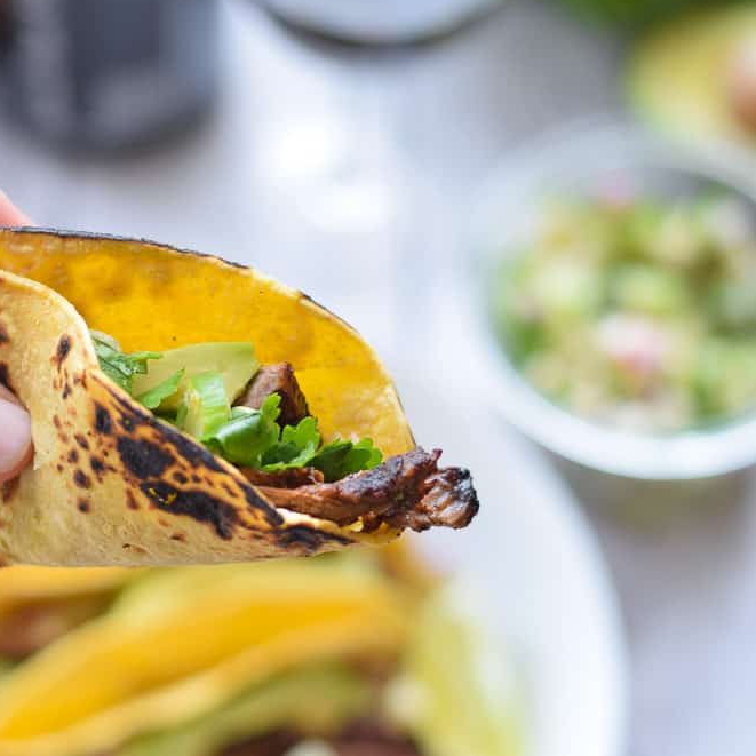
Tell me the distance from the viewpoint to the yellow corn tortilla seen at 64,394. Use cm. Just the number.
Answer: 41.3
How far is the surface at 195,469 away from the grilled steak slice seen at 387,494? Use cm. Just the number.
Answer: 3.7
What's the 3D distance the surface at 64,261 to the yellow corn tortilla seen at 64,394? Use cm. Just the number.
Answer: 3.3
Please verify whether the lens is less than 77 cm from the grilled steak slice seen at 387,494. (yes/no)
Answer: Yes.
